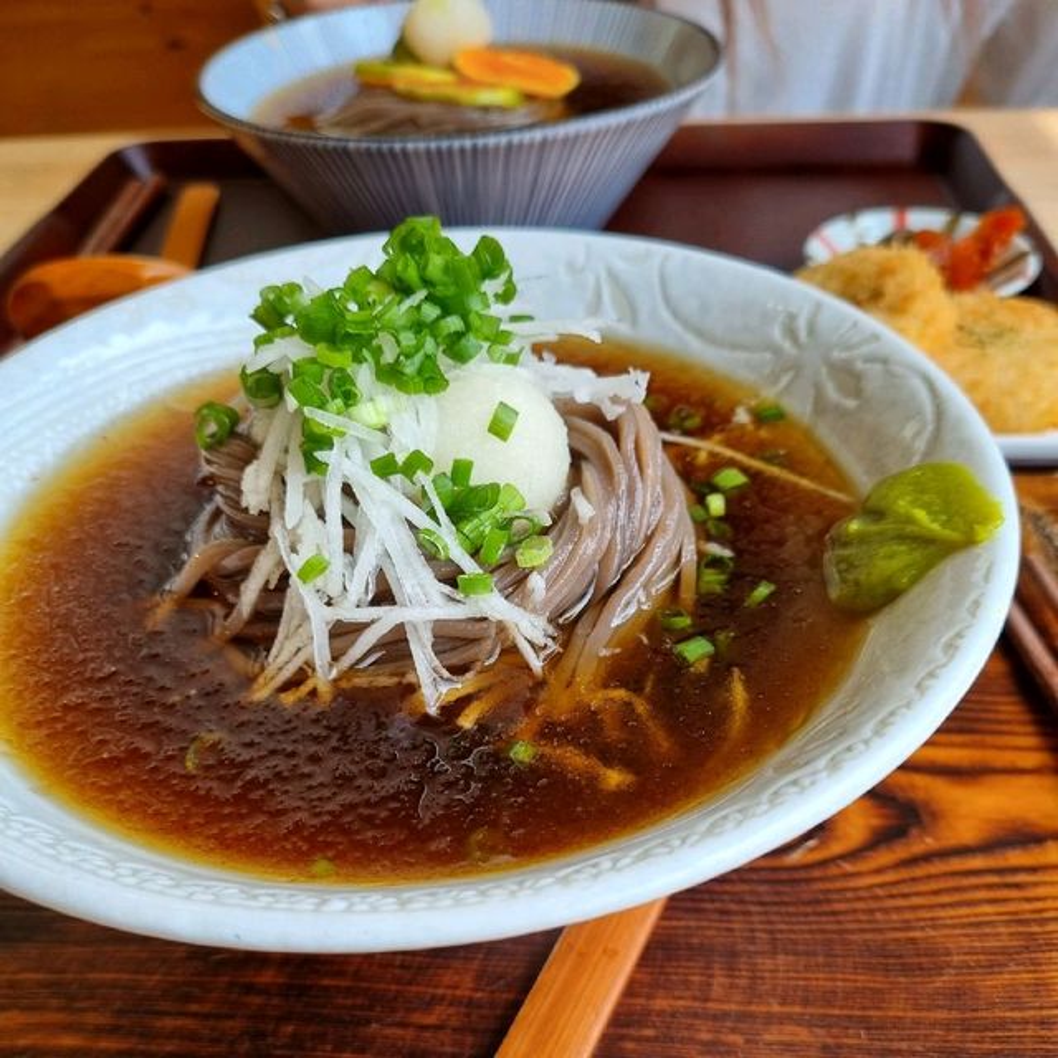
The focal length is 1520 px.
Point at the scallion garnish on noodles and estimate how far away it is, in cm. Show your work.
Pixel: (384, 326)
Endpoints: (245, 382), (513, 280)
Apparent size = sqrt((513 - 245)^2 + (382 - 280)^2) = 287 px
True size ≈ 6.7 cm
Distance = focal length * true size / apparent size = 1520 * 6.7 / 287 = 35.5 cm
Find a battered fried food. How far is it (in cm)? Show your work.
Pixel: (959, 333)
Endpoints: (837, 257), (1055, 395)
Apparent size = sqrt((1055 - 837)^2 + (395 - 257)^2) = 258 px
True size ≈ 8.0 cm
Distance = focal length * true size / apparent size = 1520 * 8.0 / 258 = 47.1 cm
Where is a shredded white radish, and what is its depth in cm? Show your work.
Pixel: (386, 516)
Endpoints: (257, 691), (541, 321)
Apparent size = sqrt((541 - 257)^2 + (691 - 321)^2) = 466 px
True size ≈ 10.7 cm
Distance = focal length * true size / apparent size = 1520 * 10.7 / 466 = 34.9 cm
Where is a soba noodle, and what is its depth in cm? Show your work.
Pixel: (576, 586)
Endpoints: (169, 595), (690, 531)
Apparent size = sqrt((690 - 169)^2 + (595 - 531)^2) = 525 px
True size ≈ 12.8 cm
Distance = focal length * true size / apparent size = 1520 * 12.8 / 525 = 37.1 cm
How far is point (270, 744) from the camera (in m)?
0.341
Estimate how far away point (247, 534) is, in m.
0.377
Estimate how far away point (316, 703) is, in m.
0.350
